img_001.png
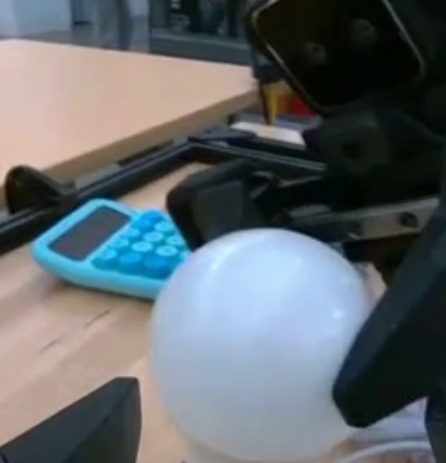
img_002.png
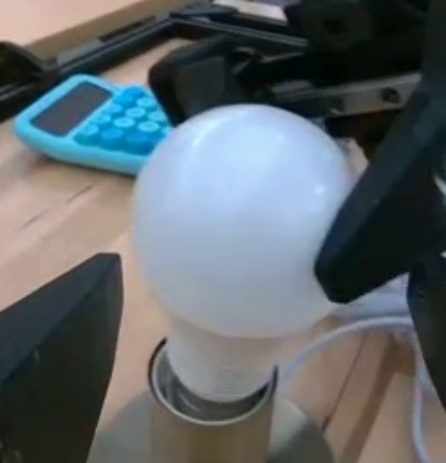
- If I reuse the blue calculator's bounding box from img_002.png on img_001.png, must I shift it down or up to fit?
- down
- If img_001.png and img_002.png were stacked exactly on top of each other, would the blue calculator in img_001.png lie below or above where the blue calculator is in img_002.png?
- below
